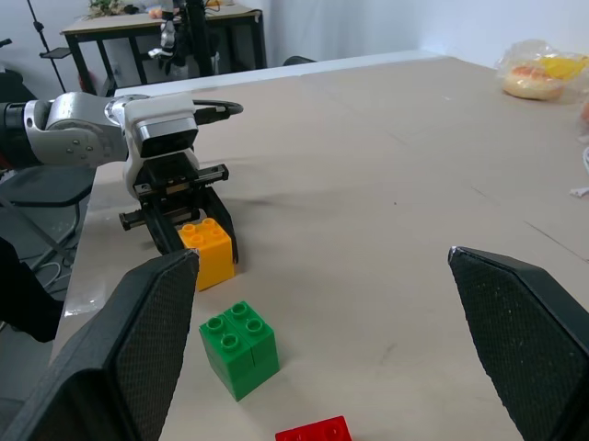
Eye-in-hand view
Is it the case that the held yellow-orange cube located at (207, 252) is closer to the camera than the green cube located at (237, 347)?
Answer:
no
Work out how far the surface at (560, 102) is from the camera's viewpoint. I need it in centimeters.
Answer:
58.3 cm from the camera.
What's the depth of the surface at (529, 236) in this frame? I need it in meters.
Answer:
Approximately 0.302 m.
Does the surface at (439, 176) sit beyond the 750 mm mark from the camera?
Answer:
no
